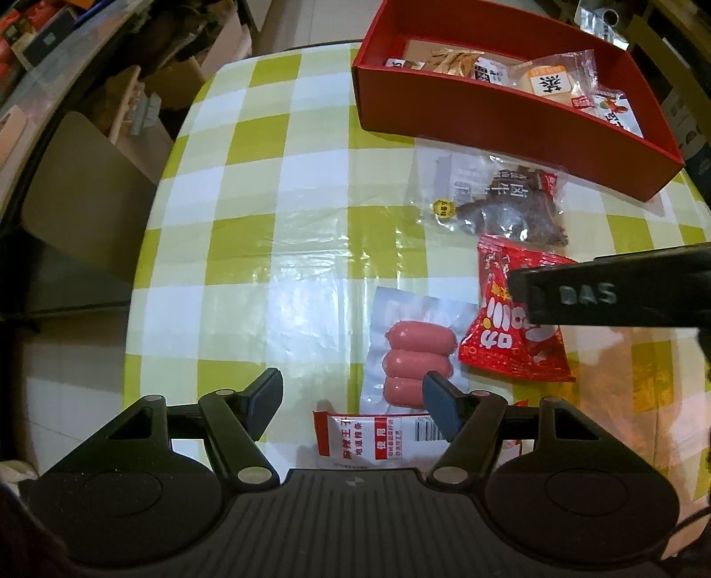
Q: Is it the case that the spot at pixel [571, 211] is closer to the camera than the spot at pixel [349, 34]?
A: Yep.
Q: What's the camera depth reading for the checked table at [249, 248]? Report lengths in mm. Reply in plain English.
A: The depth of the checked table at [249, 248] is 235 millimeters.
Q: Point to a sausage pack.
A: [416, 357]
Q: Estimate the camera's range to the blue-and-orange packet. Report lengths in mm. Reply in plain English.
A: I'd need a view that shows the blue-and-orange packet, and this one doesn't.
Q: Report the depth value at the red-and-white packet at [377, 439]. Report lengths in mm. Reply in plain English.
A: By my estimate, the red-and-white packet at [377, 439] is 182 millimeters from the camera.
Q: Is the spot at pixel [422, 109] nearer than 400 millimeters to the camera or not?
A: Yep.
